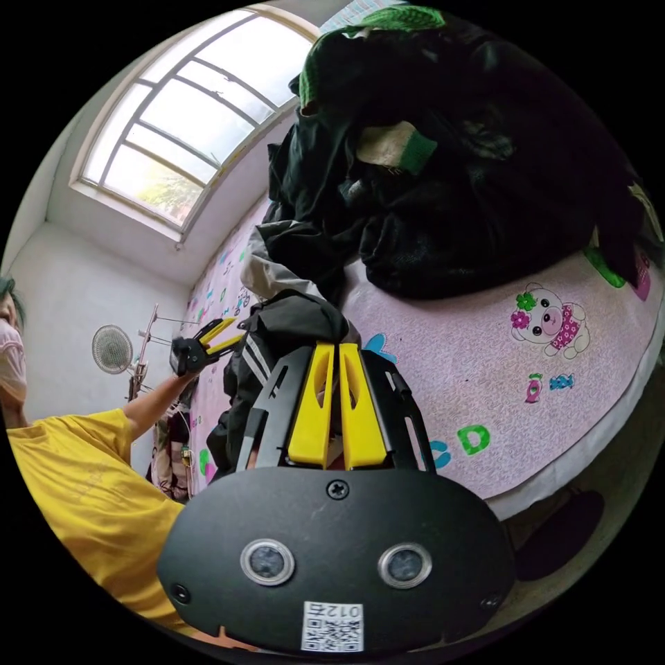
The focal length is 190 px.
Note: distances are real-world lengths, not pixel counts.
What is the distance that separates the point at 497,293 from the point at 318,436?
0.365m

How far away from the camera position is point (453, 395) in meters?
0.262

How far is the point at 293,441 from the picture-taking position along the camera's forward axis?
62 mm

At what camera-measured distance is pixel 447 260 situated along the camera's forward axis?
0.900 feet

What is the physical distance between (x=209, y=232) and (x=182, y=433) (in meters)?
1.909

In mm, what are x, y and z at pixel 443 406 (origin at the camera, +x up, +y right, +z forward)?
(-105, 172, 266)

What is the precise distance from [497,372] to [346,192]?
1.565ft

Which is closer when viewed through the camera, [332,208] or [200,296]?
[332,208]

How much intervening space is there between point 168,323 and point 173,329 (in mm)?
95

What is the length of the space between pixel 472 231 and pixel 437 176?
0.112 metres

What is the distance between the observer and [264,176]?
4.528 ft

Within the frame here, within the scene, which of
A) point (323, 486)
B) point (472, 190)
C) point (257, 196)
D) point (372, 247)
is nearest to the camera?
point (323, 486)

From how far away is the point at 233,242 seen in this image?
1.459 m

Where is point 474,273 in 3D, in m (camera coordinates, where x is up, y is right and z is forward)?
(0.107, 0.229, 0.258)

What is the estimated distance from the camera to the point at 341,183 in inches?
15.31

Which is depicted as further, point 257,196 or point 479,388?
point 257,196

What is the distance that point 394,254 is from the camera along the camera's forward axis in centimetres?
32.2

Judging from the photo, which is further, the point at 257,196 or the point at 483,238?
the point at 257,196

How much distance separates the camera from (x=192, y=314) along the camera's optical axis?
158.8cm

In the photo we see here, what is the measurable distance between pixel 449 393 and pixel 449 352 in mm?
67

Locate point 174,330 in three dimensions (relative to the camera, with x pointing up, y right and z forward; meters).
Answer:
(0.098, -1.742, 1.710)

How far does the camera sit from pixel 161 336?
1557 millimetres

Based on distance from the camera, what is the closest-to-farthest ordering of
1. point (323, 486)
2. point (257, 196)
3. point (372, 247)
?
point (323, 486) < point (372, 247) < point (257, 196)
